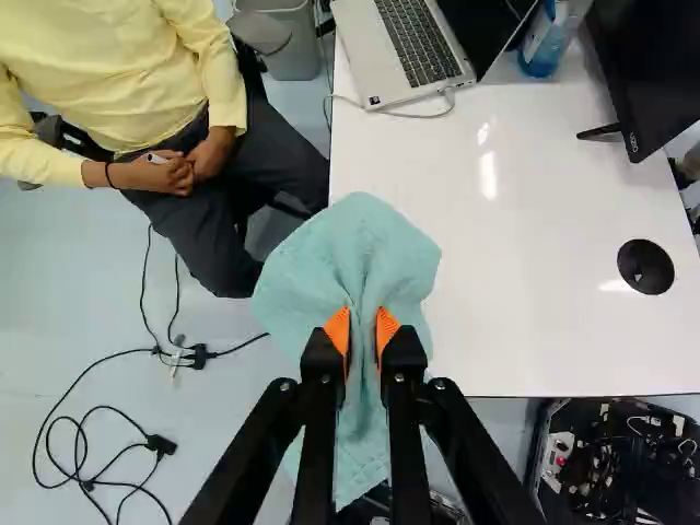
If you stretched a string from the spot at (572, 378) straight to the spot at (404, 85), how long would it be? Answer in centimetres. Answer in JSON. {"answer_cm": 56.5}
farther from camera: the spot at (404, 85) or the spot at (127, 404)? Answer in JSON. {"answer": "spot at (127, 404)"}
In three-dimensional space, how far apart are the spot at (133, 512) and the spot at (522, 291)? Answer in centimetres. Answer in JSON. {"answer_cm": 166.8}
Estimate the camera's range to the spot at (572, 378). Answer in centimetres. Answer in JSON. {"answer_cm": 35.7}
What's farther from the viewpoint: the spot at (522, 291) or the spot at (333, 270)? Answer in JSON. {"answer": "spot at (522, 291)"}
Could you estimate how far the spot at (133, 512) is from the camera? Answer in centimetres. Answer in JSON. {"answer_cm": 103.7}
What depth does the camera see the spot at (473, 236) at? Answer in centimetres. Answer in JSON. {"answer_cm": 42.5}
